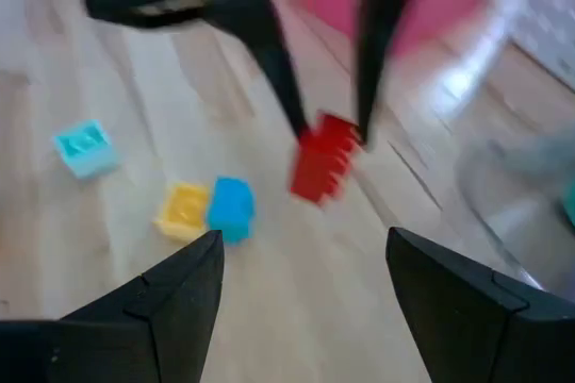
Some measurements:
Input: To push the red block at (328, 145) away from the blue block at (88, 154), which side of the red block at (328, 145) does my hand go on, left or right, from the camera's view?
A: left
B: right
Output: A: left
Input: With the camera turning leftward, would whatever is at the centre of the current view leave the shot earlier or later than the blue block at (88, 154)?
A: earlier
B: later
Output: A: earlier
Input: If I'm looking into the lens and want the yellow block at (179, 221) moved next to the red block at (328, 145), do I move it to my left or right?
A: left
B: right
Output: A: left
Input: If arms enter from the left and right edges of the photo and the nearer arm always does the grasp, should the right arm take the yellow block at (179, 221)?
A: no
B: yes
Output: A: no
Input: If the lens is focused on the blue block at (88, 154), should I tell the photographer to turn the focus nearer or farther to sharpen the red block at (328, 145)?
A: farther
B: nearer
Output: B: nearer
